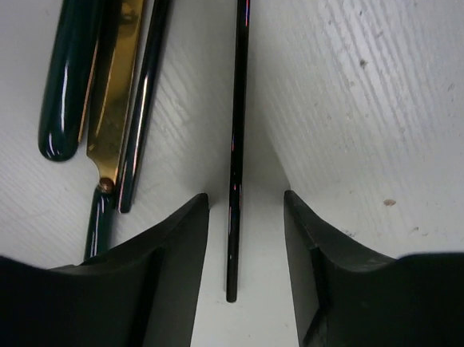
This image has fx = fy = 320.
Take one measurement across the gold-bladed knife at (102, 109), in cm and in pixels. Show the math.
Real size ≈ 1.6 cm
Opposite edges: (89, 107), (127, 113)
Apparent size = √((127 − 89)² + (113 − 107)²) = 38 px
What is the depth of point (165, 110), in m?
0.128
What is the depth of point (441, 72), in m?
0.119
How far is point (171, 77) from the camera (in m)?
0.121
